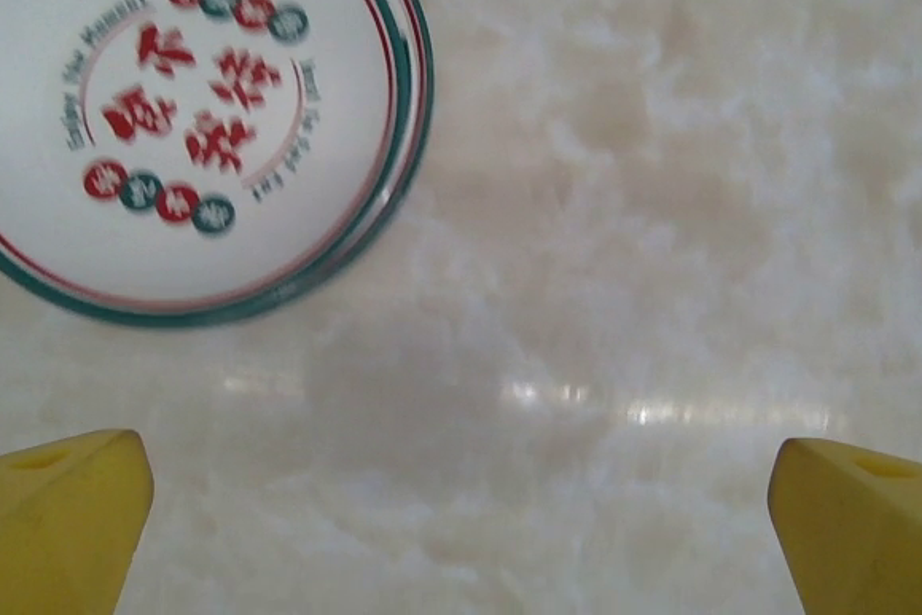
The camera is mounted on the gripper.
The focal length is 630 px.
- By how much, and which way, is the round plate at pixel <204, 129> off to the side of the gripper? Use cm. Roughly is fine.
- left by 10 centimetres
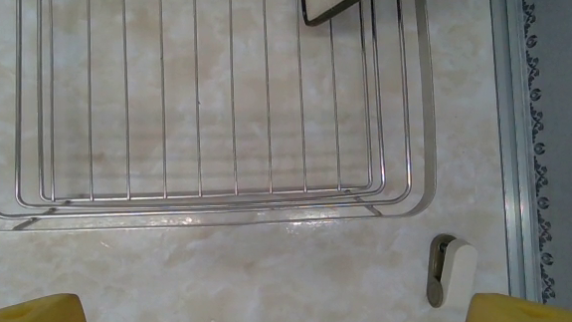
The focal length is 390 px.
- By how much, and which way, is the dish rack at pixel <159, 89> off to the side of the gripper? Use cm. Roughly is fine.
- left by 10 centimetres
